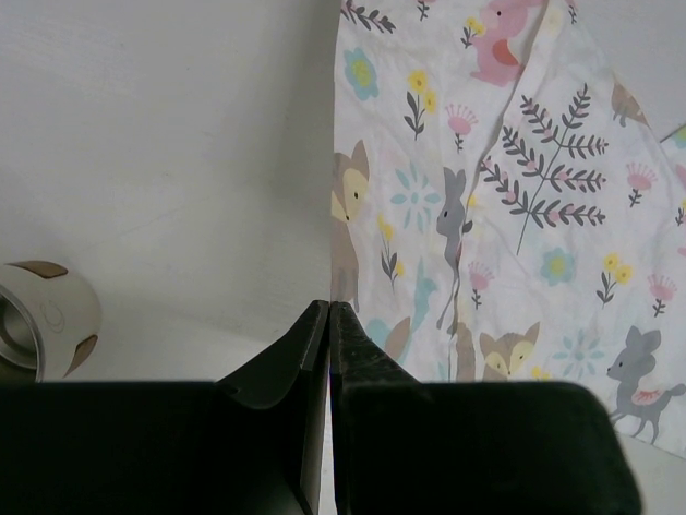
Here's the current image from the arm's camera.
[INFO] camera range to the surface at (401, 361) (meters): 0.24
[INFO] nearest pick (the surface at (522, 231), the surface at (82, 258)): surface at (82, 258)
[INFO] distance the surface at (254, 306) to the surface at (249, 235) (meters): 0.04
